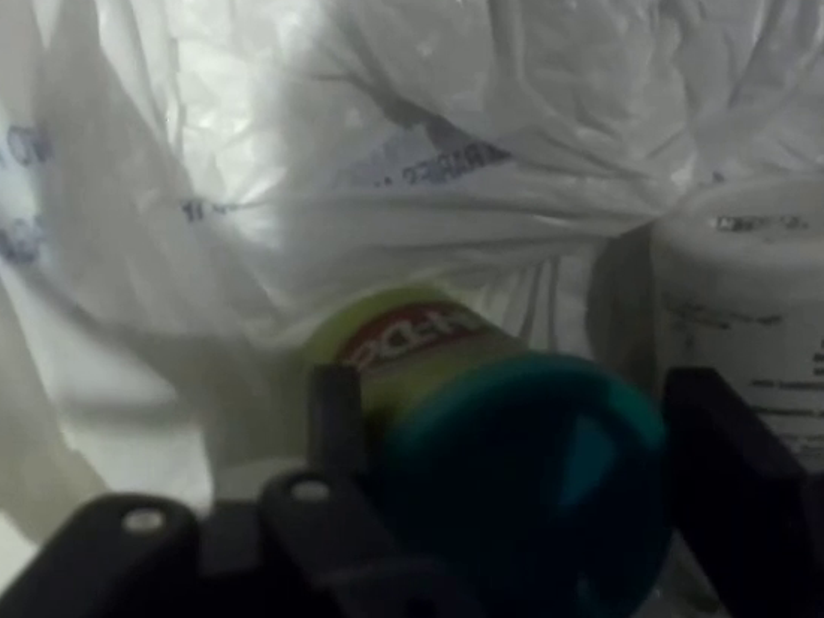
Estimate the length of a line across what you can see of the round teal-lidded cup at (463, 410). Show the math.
Real size ≈ 6.5 cm
Opposite edges: (355, 304), (649, 592)
Size in pixels = sqrt((649 - 355)^2 + (592 - 304)^2) = 412 px
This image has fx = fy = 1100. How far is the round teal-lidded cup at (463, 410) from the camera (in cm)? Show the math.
Distance = focal length * real size / size in pixels = 1100 * 6.5 / 412 = 17.4 cm
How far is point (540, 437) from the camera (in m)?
0.157
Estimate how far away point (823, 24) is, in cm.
18.0
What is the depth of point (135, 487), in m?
0.168
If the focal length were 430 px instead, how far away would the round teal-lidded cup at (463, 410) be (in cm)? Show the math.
Distance = focal length * real size / size in pixels = 430 * 6.5 / 412 = 6.8 cm
